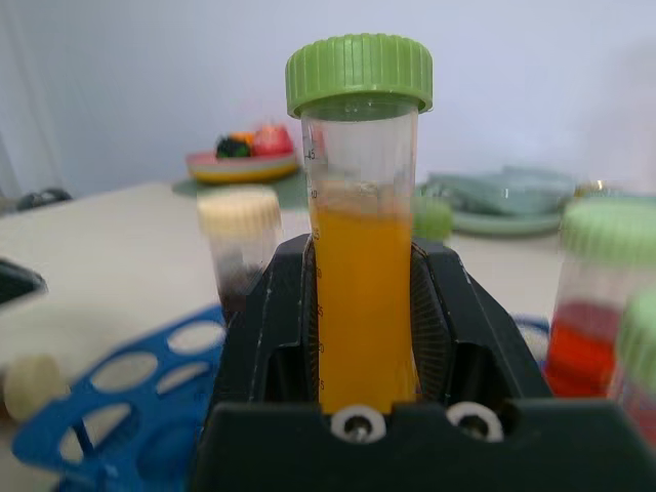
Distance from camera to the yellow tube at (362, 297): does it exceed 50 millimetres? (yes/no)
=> Yes
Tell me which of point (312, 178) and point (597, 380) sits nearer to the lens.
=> Point (312, 178)
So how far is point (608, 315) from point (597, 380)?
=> 27 millimetres
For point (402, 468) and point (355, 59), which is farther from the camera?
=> Point (355, 59)
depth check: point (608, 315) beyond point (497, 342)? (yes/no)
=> Yes
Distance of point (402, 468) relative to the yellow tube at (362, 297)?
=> 40 millimetres
